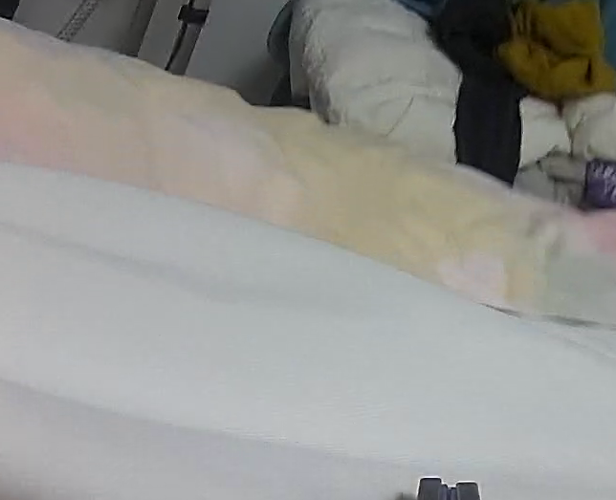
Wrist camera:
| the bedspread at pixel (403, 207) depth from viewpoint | 19.9 in |
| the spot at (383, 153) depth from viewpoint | 22.5 in |
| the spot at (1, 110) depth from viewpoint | 13.9 in |
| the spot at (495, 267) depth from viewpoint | 19.5 in |
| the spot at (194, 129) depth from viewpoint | 17.2 in |
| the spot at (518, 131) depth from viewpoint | 45.2 in |
